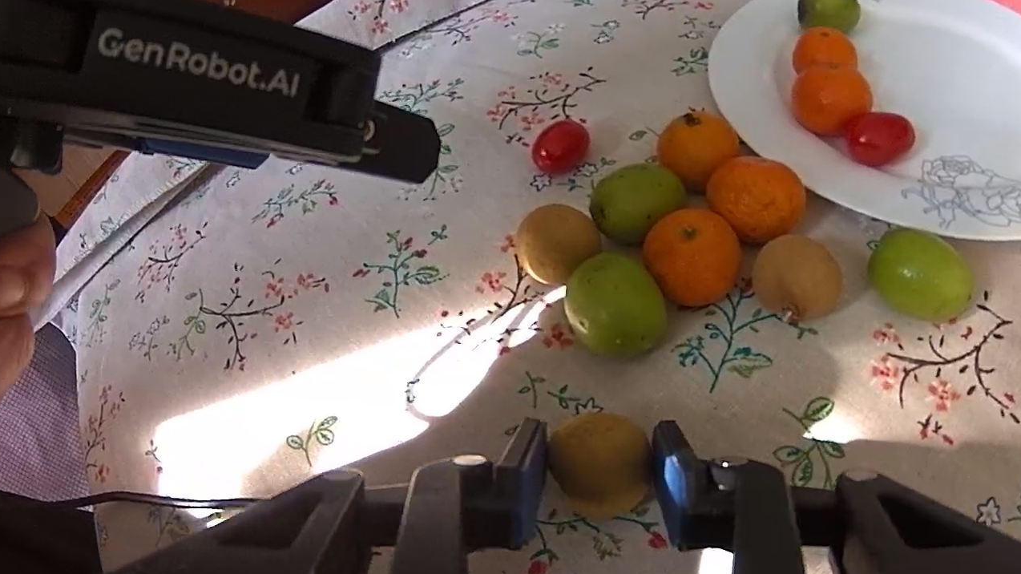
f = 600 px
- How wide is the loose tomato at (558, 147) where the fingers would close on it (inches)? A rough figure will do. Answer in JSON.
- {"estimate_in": 1}
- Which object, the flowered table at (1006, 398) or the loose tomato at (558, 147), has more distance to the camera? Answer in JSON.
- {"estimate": "loose tomato"}
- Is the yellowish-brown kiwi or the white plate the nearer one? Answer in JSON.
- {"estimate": "yellowish-brown kiwi"}
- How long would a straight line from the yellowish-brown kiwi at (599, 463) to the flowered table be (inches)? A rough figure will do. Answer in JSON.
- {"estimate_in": 5}
